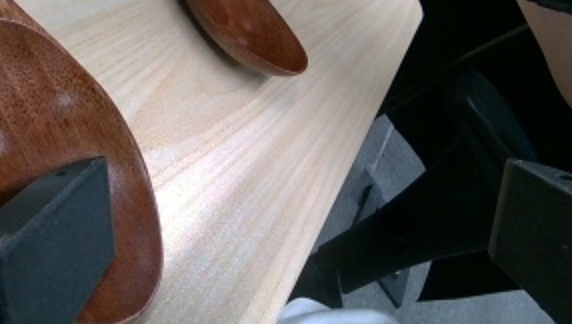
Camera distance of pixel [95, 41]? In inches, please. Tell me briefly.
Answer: The distance from the camera to pixel [95, 41] is 4.8 inches.
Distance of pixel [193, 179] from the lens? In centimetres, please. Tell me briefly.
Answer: The estimated depth of pixel [193, 179] from the camera is 13.1 centimetres.
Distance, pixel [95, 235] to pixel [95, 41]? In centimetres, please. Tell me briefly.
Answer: Between pixel [95, 235] and pixel [95, 41], the distance is 6.8 centimetres.
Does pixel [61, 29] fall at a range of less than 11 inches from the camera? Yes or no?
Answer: yes
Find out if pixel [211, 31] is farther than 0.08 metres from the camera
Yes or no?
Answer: yes
